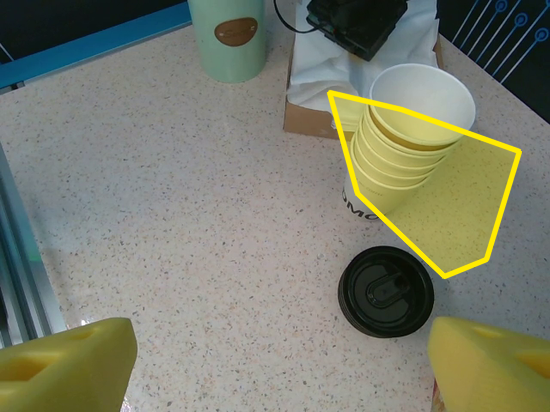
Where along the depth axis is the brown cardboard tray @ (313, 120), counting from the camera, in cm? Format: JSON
{"value_cm": 44.7}

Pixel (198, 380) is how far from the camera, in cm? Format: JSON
{"value_cm": 34.1}

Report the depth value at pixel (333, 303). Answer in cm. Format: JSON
{"value_cm": 38.0}

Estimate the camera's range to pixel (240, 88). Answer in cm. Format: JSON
{"value_cm": 51.4}

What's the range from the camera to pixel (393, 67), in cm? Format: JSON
{"value_cm": 29.1}

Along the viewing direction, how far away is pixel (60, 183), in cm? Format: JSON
{"value_cm": 43.3}

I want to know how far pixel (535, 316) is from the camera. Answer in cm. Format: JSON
{"value_cm": 38.0}

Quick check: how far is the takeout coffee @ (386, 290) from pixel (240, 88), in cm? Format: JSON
{"value_cm": 35.8}

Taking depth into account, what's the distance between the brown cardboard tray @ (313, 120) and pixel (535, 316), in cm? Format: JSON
{"value_cm": 35.1}

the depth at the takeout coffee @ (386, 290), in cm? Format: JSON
{"value_cm": 34.8}

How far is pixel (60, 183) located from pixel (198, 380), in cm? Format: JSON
{"value_cm": 30.4}

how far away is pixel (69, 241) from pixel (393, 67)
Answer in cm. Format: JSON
{"value_cm": 40.2}

